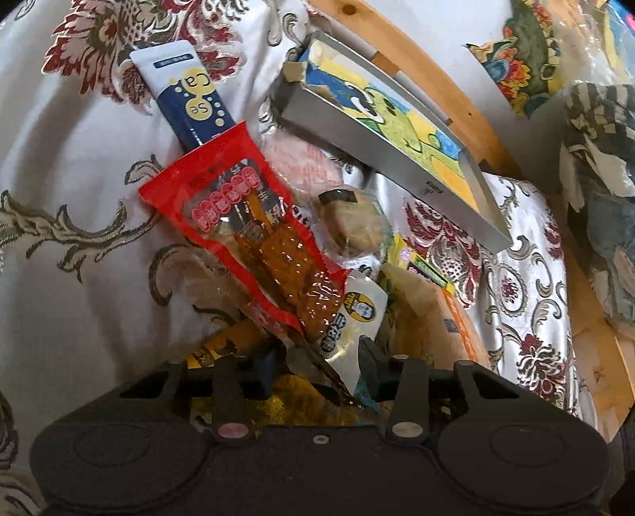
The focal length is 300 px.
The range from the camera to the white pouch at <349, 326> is 182 mm.
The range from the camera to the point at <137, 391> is 74 mm.
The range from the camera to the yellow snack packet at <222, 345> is 135 mm.
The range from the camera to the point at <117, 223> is 110 mm.
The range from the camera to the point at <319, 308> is 169 mm.
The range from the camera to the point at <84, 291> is 88 mm.
